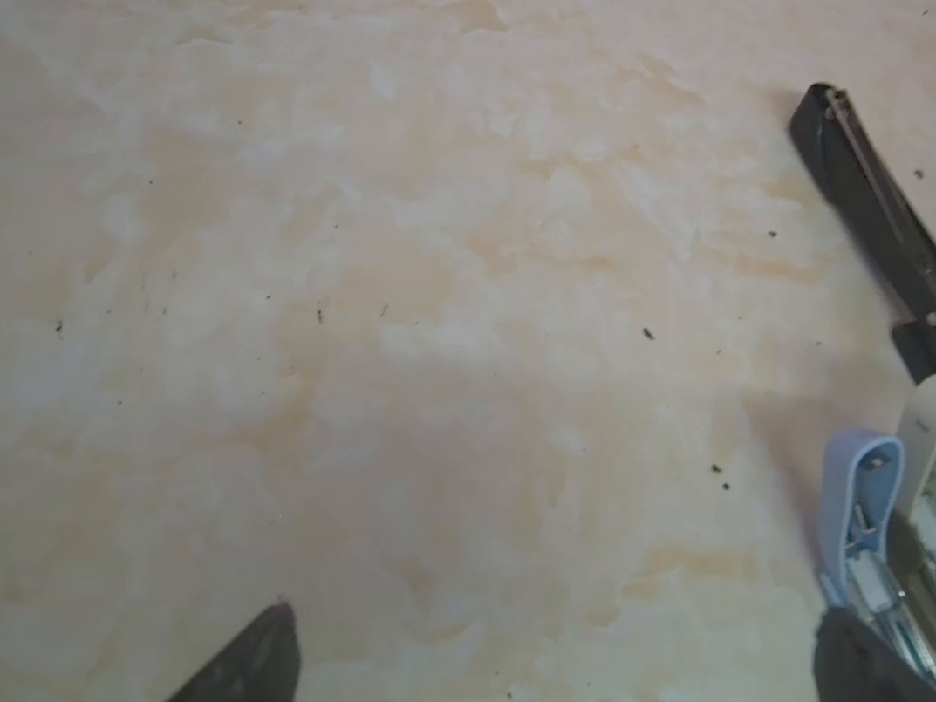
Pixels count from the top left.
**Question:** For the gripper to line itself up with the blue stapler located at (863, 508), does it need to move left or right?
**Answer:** right

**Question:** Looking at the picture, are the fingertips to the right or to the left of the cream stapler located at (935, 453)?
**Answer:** left

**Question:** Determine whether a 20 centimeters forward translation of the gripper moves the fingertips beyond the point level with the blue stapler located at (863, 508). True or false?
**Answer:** true

